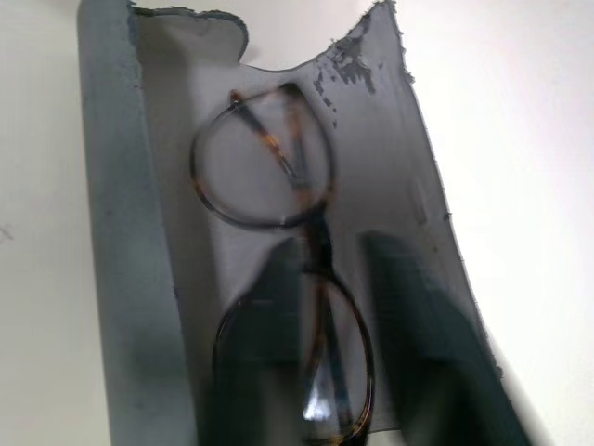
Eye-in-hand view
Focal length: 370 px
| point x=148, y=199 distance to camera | 3 in |
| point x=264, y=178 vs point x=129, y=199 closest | Point x=129, y=199 |
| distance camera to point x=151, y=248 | 3 in |
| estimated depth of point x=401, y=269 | 3 in |
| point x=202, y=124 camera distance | 6 in |
